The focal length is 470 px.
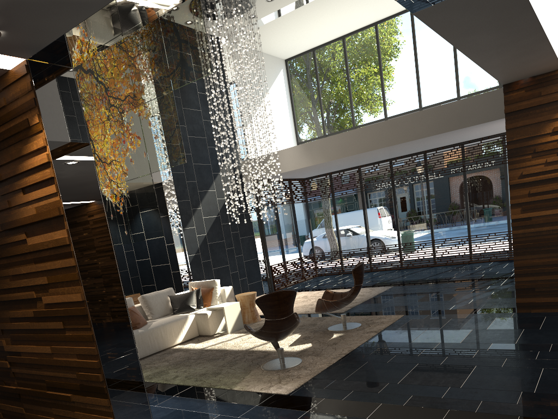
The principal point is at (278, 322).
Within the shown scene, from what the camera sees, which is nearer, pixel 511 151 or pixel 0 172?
pixel 0 172

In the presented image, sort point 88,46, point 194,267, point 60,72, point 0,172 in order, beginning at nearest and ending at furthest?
point 88,46, point 60,72, point 0,172, point 194,267

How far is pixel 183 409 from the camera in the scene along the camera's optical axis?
4.60 meters

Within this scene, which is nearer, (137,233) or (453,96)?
(137,233)

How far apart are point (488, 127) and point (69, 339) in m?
8.82

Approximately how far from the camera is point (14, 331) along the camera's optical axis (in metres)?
3.79

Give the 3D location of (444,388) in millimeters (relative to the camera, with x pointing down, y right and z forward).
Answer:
(573, 1433, 4072)

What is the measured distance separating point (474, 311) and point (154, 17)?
5491 millimetres

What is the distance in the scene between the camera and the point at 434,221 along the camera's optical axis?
1159 centimetres

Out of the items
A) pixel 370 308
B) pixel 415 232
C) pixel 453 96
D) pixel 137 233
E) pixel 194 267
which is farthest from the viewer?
pixel 415 232

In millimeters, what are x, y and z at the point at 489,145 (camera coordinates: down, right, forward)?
(-3916, 4677, 10434)

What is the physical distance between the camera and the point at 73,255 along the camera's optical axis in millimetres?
3063

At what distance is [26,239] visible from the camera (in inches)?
131

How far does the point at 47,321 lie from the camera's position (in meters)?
3.46

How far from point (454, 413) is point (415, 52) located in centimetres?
1022

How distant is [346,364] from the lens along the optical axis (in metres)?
5.17

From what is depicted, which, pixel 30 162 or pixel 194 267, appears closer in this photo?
pixel 30 162

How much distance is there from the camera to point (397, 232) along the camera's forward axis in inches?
479

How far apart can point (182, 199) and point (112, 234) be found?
5.19 m

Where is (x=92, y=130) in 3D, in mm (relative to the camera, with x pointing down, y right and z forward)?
(-1842, -1789, 4503)

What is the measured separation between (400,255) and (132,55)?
9.41m

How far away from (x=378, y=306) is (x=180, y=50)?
5.32 meters

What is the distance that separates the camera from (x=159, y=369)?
6.24m
